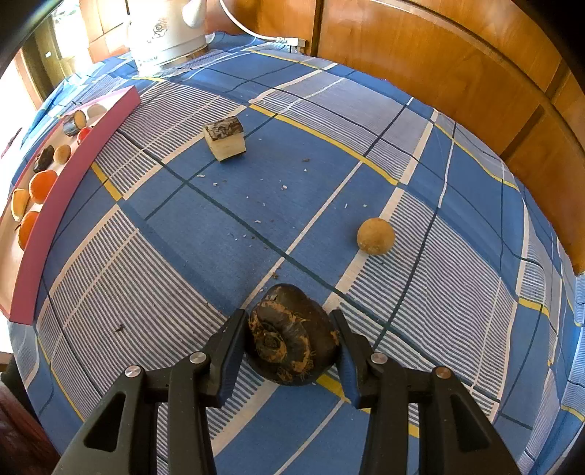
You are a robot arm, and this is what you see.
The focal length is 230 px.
Comparing how far the tan ball at (x=376, y=236) and the dark brown round fruit at (x=293, y=336) are from the camera, the nearer is the dark brown round fruit.
Given the surface at (x=124, y=260) and the surface at (x=458, y=215), the farther one from the lens is the surface at (x=458, y=215).
Along the camera's viewing axis, the cut chunk at (x=225, y=143) is 143 mm out.
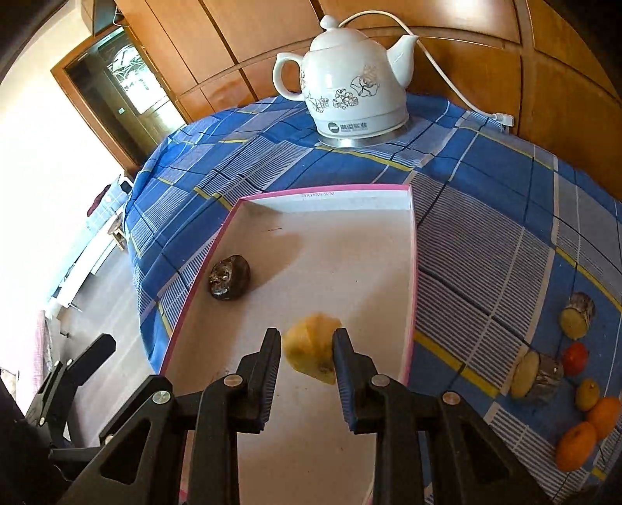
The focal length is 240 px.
Comparing how far the surface at (x=204, y=225) and the surface at (x=264, y=230) are from the camera, the nearer is the surface at (x=264, y=230).
Given the dark round fruit at (x=230, y=277) and the surface at (x=366, y=366), the farther one from the lens is the dark round fruit at (x=230, y=277).
Along the camera's viewing axis, the surface at (x=507, y=210) is 168 mm out.
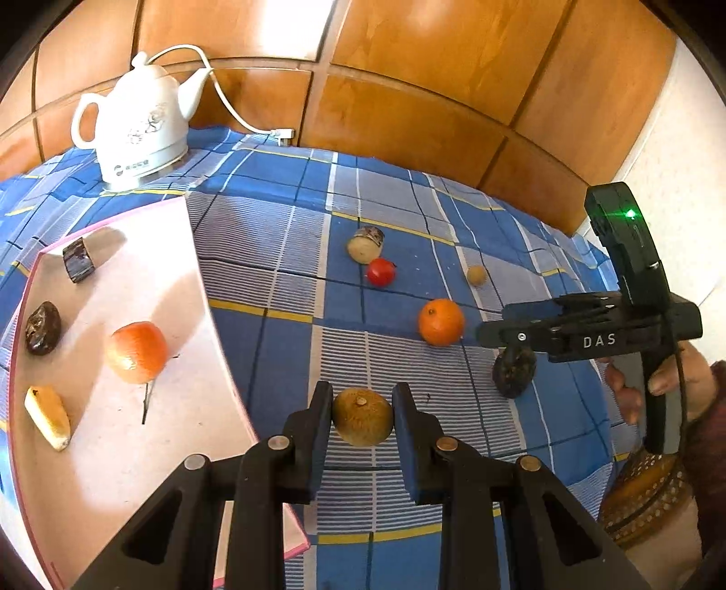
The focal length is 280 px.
Comparing how far the brown fruit at (x=362, y=416) and the tablecloth at (x=291, y=254) are from the camera, the nearer is the brown fruit.
Given the surface at (x=346, y=485) and the surface at (x=352, y=306), the farther one from the lens is the surface at (x=352, y=306).
Along the camera's viewing axis, the surface at (x=223, y=365) is 137 mm out.
